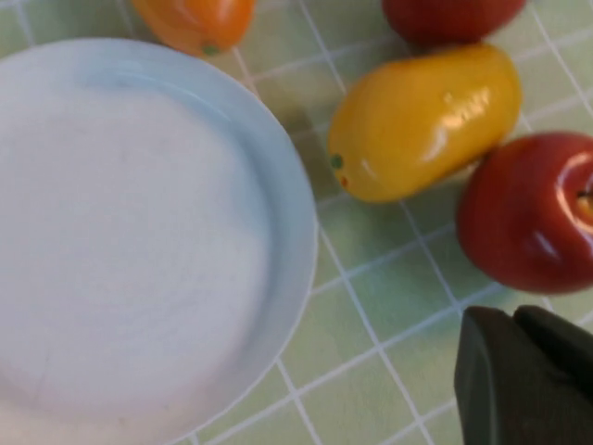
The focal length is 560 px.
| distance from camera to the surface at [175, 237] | 10.4 inches |
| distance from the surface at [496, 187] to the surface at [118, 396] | 7.5 inches |
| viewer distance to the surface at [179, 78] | 11.0 inches |
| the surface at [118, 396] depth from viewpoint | 9.5 inches |
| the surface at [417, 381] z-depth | 10.7 inches |
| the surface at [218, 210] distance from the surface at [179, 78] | 2.7 inches |
